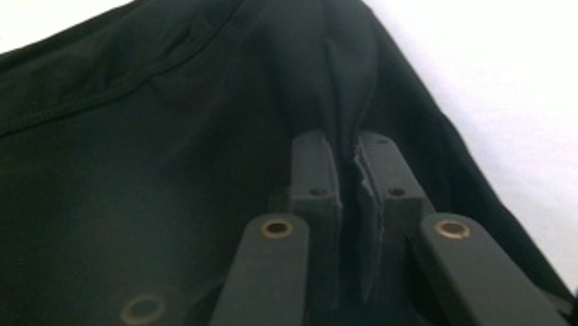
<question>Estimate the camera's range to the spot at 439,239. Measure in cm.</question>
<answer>roughly 6.7 centimeters</answer>
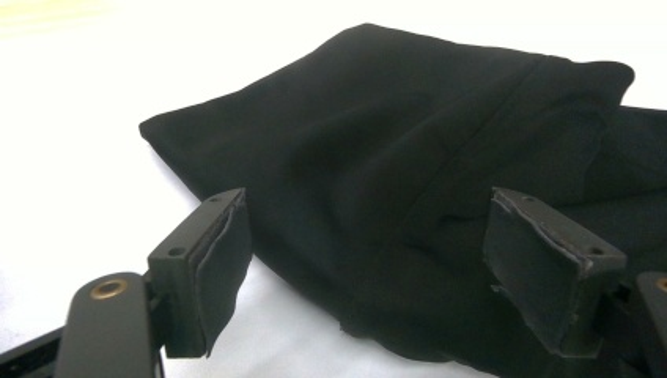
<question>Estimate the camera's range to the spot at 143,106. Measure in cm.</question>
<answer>roughly 17.0 centimeters</answer>
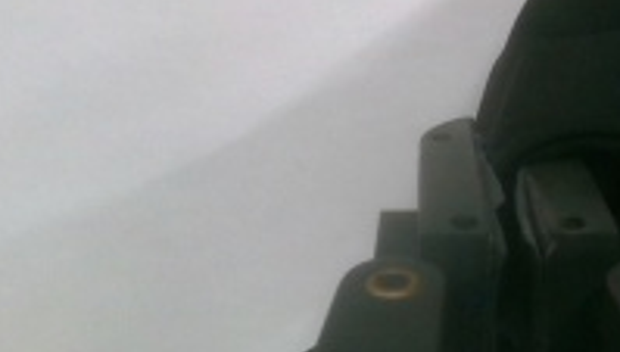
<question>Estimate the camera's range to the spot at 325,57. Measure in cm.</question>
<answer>roughly 14.0 centimeters</answer>
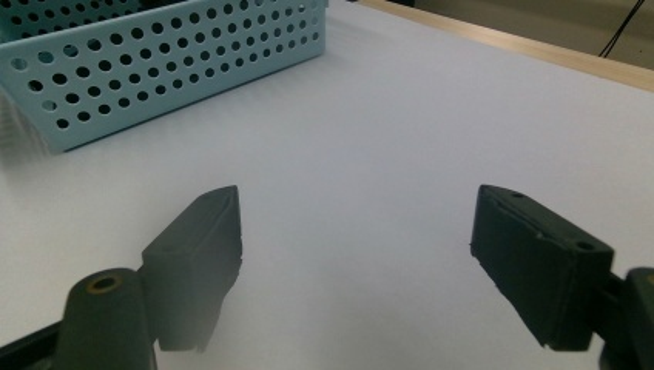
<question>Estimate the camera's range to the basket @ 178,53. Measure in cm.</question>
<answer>roughly 27.0 centimeters</answer>
